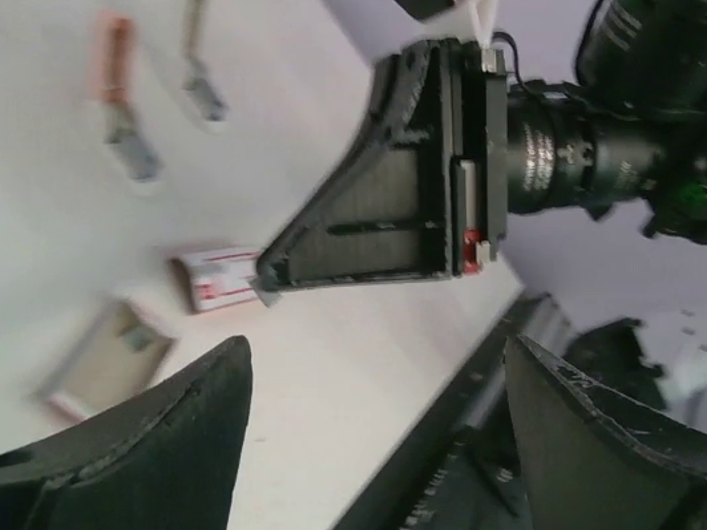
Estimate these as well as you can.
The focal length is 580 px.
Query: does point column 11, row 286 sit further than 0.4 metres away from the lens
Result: no
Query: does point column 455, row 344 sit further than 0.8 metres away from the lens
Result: no
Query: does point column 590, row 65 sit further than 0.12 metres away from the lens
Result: yes
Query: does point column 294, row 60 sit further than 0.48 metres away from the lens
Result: yes
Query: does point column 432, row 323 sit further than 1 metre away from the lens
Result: no
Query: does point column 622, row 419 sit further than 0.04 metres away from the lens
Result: yes
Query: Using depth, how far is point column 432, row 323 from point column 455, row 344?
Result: approximately 0.033 metres
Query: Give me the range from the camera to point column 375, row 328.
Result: approximately 0.482 metres
